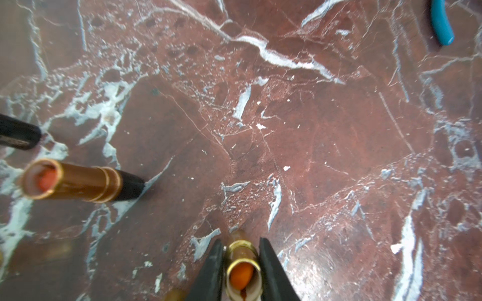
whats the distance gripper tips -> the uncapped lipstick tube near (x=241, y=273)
1.8 centimetres
